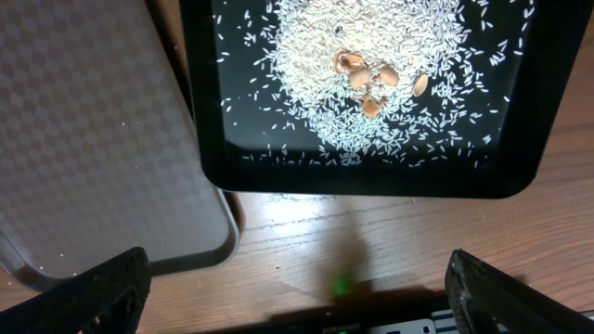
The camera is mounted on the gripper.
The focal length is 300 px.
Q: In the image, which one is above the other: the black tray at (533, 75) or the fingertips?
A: the black tray at (533, 75)
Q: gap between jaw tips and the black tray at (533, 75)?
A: ~0.256 m
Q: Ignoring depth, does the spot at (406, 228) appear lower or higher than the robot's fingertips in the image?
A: higher
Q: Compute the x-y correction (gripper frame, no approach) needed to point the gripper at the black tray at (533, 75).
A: 0.186 m right, then 0.038 m up
